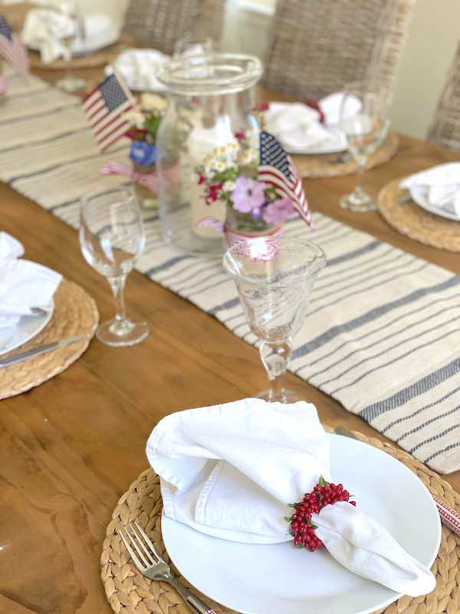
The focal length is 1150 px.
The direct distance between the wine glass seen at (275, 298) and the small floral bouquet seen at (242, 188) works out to 0.3 m.
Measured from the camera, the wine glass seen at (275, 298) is 1.2 m away.
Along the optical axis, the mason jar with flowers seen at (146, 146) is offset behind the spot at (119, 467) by 0.5 m.
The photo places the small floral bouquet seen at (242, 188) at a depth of 1.5 m.
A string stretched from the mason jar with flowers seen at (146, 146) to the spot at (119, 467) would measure 0.6 m.
